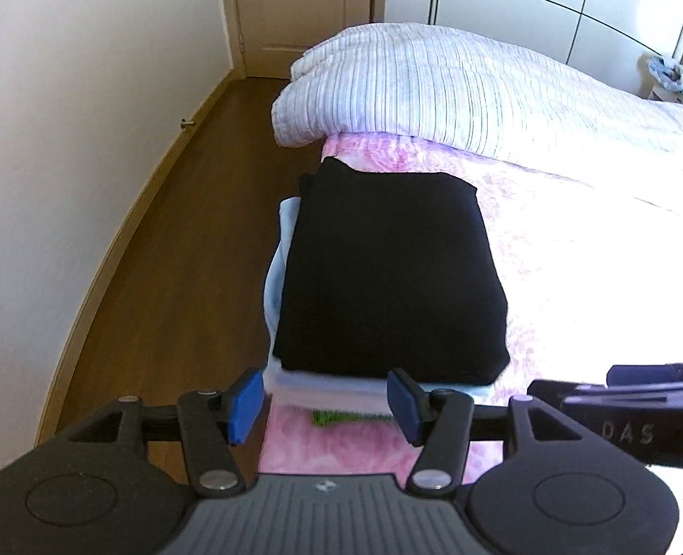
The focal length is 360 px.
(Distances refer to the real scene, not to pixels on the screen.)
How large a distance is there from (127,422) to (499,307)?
12.00 inches

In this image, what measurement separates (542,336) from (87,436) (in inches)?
19.61

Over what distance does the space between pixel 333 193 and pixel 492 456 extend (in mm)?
330

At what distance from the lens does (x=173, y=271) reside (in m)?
1.128

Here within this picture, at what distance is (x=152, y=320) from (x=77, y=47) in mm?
897

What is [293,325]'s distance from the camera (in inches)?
11.79

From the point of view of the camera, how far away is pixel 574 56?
1.545 metres

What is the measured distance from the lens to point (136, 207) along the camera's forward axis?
1.177 meters

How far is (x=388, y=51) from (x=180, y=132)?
108.3cm

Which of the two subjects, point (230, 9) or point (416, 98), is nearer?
point (416, 98)

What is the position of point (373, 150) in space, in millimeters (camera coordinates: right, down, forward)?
(60, -229, 626)

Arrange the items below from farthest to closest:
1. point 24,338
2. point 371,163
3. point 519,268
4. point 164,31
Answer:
point 164,31, point 24,338, point 371,163, point 519,268

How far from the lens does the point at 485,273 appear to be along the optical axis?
323mm

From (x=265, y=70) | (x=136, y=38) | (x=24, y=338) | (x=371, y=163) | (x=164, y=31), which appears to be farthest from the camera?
(x=265, y=70)

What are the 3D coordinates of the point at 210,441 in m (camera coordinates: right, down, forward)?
(-0.028, 0.036, 0.070)

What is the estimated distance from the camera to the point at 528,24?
1479 millimetres

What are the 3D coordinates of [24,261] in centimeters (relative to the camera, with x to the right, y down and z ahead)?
(-83.6, -5.1, 68.5)

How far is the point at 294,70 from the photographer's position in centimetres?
70.7

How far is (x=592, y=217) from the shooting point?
599 millimetres

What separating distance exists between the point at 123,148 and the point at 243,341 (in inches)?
31.09

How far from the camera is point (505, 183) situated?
0.625 meters

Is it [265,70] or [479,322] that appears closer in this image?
[479,322]

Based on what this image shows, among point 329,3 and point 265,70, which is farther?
point 265,70
